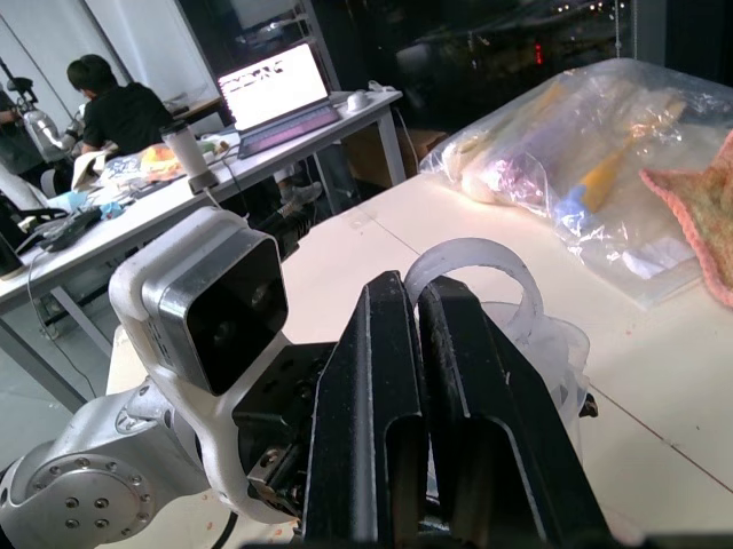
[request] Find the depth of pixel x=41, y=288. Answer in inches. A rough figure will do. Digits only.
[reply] 44
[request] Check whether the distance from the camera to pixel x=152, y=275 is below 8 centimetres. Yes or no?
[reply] no
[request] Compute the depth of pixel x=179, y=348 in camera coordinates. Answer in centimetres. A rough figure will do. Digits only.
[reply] 13
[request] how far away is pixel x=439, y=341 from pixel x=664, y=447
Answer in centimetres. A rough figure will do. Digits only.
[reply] 28
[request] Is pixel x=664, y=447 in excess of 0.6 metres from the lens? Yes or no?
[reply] no
